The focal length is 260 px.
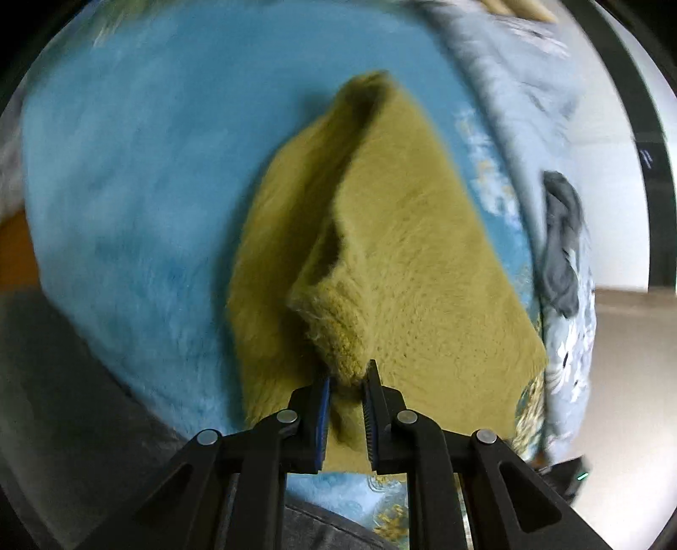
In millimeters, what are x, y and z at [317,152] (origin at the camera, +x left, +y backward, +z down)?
(18, -174, -107)

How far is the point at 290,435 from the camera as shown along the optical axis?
68 mm

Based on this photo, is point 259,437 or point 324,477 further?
point 324,477

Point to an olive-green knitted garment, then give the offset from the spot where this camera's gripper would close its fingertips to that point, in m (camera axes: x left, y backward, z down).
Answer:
(406, 237), offset (-0.049, -0.057, -0.078)

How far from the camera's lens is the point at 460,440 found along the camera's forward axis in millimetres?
62

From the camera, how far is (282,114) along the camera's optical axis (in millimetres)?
163

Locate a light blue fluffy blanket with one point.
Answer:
(127,203)

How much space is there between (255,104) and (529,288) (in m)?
0.546

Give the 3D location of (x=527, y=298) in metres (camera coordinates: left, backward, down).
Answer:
(-0.372, -0.425, 0.005)

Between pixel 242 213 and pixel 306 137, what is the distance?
3.02 inches

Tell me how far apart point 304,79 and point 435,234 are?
18.1 centimetres

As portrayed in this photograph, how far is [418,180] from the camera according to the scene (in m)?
0.188

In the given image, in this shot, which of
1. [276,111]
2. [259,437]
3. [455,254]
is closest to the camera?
[259,437]

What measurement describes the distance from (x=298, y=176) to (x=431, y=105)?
25.1 cm

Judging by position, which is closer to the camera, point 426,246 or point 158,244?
point 158,244

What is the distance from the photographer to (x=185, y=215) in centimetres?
13.5

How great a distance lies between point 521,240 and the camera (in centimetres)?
40.8

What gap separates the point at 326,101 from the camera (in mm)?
182

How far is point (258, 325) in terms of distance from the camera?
14.7 centimetres
